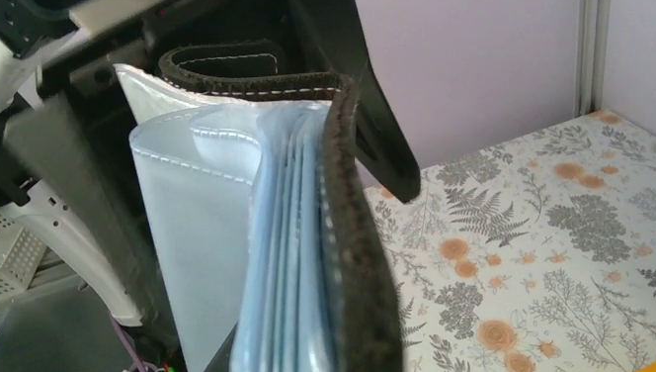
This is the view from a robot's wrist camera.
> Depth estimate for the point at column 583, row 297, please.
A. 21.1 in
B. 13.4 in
A
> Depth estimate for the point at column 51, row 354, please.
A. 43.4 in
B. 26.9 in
B
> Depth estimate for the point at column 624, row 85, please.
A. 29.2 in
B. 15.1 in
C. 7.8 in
A
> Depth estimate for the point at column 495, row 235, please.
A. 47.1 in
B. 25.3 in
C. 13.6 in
B
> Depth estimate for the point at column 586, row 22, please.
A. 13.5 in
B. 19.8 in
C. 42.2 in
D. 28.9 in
D
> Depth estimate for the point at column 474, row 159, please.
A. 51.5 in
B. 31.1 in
B
